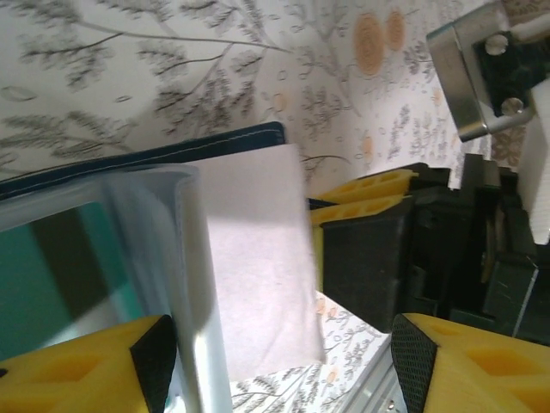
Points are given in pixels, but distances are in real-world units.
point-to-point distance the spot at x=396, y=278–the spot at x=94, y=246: 11.3cm
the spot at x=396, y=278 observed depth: 13.5cm
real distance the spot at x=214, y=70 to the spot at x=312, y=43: 6.9cm
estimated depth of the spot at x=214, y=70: 13.9cm
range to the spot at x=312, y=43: 18.1cm
